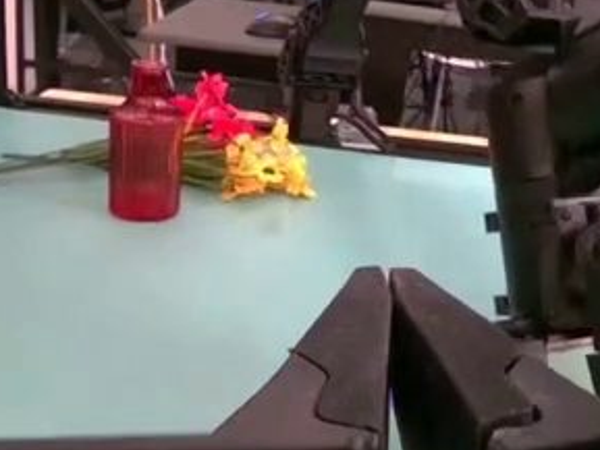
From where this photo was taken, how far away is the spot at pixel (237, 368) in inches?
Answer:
Approximately 15.6 inches.
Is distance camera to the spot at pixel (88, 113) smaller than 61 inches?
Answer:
Yes
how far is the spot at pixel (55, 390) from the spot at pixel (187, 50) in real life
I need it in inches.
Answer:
It comes to 33.5 inches.
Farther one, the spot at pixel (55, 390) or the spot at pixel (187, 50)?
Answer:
The spot at pixel (187, 50), it's more distant.
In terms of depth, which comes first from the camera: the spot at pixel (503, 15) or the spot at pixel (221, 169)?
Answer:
The spot at pixel (503, 15) is closer.
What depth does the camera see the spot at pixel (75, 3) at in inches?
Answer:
Looks like 28.2 inches.
